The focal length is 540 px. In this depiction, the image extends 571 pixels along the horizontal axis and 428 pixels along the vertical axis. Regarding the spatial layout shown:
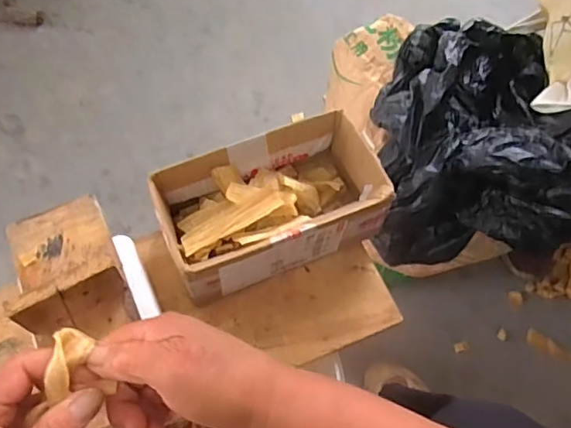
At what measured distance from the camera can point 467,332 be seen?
92.5 cm

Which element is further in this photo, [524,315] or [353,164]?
[524,315]

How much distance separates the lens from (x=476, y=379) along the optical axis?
2.967ft

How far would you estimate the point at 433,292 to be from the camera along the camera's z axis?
942mm

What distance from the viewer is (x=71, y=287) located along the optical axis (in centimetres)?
41.5

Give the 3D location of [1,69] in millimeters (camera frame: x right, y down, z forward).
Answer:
(-605, -308, 1115)

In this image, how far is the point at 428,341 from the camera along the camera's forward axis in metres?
0.908

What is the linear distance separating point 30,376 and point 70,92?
3.076ft

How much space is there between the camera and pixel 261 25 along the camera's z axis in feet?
4.110

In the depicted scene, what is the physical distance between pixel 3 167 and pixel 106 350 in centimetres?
84.5

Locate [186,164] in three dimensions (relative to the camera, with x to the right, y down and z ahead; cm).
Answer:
(-9.7, -4.8, 51.8)

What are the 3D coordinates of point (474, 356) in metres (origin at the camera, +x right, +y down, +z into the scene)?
(0.317, 0.239, 0.913)

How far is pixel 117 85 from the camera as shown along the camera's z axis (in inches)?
44.78

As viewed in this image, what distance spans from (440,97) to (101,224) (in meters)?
0.463

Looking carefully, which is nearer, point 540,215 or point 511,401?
point 540,215

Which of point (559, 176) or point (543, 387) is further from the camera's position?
point (543, 387)

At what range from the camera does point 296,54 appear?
121.0 centimetres

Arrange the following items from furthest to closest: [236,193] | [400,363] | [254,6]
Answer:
[254,6]
[400,363]
[236,193]

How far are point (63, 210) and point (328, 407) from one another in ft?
1.092

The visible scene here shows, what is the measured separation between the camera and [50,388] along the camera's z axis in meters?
0.303

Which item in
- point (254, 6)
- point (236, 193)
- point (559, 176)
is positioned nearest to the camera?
point (236, 193)

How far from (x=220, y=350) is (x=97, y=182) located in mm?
786

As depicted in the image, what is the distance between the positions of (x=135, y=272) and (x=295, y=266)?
0.531 feet
